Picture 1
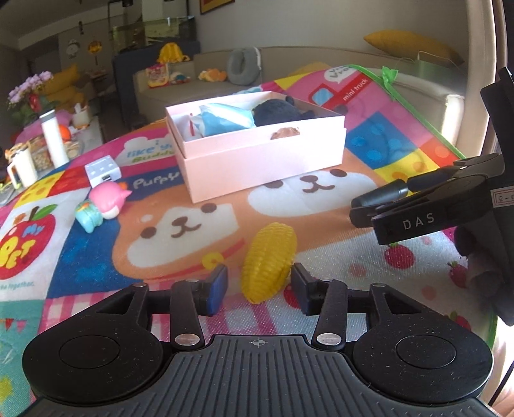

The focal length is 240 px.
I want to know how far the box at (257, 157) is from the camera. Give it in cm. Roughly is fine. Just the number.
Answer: 25
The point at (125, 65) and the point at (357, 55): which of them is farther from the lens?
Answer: point at (125, 65)
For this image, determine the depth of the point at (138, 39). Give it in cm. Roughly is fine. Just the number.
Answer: 199
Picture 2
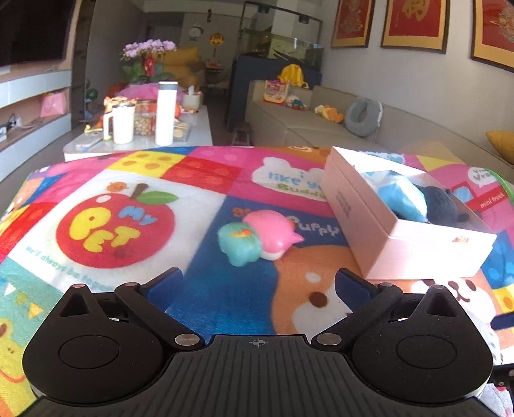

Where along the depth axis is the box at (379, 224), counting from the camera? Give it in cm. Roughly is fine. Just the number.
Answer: 19
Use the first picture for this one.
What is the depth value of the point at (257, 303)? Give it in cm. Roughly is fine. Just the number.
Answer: 14
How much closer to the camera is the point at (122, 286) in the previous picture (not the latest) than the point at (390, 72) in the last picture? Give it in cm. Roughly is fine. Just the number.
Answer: 129
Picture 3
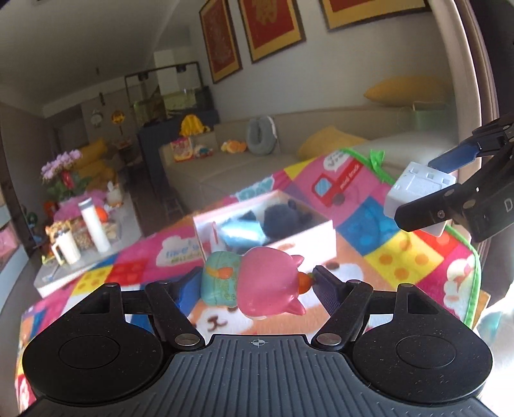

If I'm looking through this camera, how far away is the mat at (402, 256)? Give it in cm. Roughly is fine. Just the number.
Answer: 33
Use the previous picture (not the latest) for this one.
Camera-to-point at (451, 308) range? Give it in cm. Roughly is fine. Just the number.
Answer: 6
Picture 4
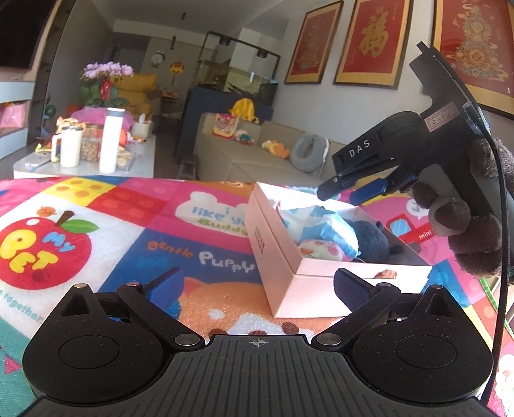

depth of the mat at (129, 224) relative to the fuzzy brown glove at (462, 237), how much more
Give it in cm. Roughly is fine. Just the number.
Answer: 14
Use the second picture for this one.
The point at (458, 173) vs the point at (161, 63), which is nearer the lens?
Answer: point at (458, 173)
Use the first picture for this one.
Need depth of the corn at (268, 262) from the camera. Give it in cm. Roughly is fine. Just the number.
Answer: 14
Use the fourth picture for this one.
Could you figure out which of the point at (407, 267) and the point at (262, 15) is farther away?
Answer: point at (262, 15)
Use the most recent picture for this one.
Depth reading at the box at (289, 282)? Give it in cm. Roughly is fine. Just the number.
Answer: 19
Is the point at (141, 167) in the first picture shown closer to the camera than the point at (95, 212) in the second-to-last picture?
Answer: Yes.
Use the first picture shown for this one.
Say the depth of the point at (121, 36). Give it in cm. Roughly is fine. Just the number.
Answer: 185
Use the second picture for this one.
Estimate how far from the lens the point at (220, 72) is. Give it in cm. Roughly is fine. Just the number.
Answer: 379
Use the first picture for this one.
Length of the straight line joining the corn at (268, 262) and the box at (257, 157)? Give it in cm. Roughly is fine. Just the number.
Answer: 14
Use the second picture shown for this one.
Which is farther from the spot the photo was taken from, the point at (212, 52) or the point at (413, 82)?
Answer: point at (212, 52)
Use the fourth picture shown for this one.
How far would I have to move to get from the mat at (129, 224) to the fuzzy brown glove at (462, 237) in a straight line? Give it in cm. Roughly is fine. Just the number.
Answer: 34
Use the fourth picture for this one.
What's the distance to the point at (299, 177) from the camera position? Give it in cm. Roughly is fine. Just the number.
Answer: 140
